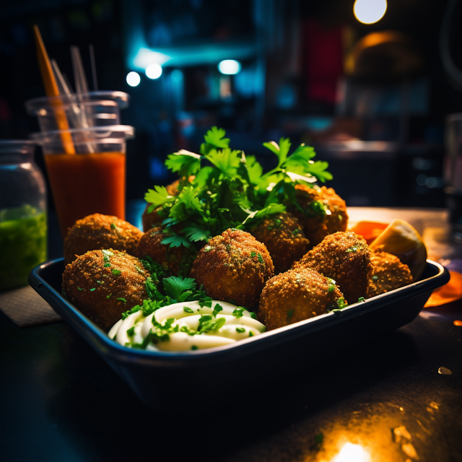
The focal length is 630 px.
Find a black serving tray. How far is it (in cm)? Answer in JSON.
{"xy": [245, 354], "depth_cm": 29.7}
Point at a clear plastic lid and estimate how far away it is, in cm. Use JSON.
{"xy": [76, 99], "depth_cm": 51.3}
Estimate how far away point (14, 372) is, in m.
0.348
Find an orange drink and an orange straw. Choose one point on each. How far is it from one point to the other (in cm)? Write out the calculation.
Orange drink: pixel (86, 172), depth ~ 51.6 cm
Orange straw: pixel (53, 91), depth ~ 51.1 cm
Difference across the image ~ 7.1 cm
Depth difference = 51.6 - 51.1 = 0.5 cm
Distance = sqrt(difference across the image**2 + depth difference**2) = sqrt(7.1**2 + 0.5**2) = 7.1 cm
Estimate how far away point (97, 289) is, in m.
0.354
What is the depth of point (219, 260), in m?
0.364
